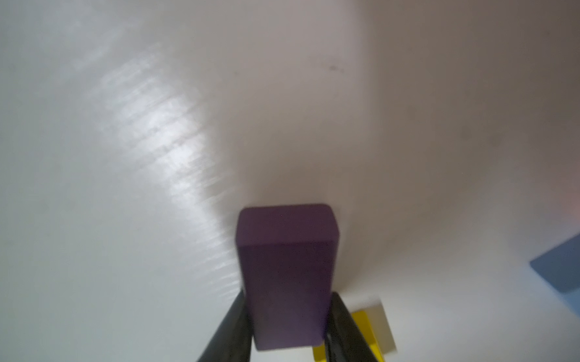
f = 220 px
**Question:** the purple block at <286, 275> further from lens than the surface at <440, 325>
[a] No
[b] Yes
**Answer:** a

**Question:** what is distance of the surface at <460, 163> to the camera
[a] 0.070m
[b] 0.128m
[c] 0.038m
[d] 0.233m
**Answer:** a

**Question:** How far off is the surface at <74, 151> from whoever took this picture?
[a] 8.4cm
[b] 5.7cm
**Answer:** b

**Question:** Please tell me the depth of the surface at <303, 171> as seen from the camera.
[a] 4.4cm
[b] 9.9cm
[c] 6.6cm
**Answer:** c

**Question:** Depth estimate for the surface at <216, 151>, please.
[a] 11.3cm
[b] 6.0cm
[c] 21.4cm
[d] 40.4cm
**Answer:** b

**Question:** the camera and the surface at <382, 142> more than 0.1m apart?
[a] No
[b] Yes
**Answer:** a

